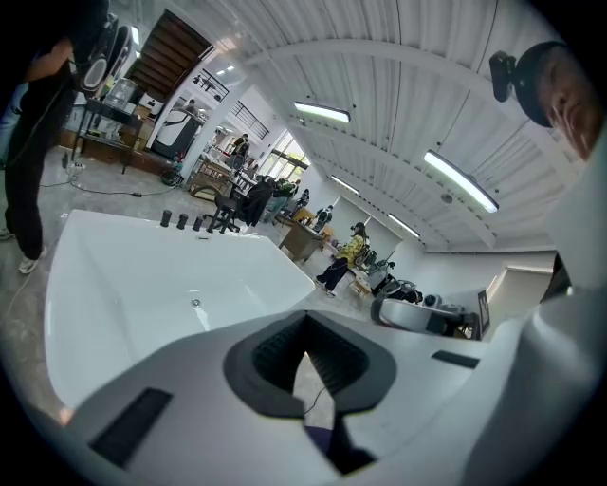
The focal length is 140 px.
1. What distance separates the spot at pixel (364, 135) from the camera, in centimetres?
approx. 234.1 centimetres
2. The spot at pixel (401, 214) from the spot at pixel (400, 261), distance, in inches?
approx. 61.1 inches
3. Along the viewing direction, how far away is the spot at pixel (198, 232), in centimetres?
approx. 74.0 centimetres
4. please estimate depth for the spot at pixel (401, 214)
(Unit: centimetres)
approx. 399.9 centimetres
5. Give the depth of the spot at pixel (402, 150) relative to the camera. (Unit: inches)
approx. 79.2 inches
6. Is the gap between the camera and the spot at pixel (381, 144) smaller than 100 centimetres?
nope
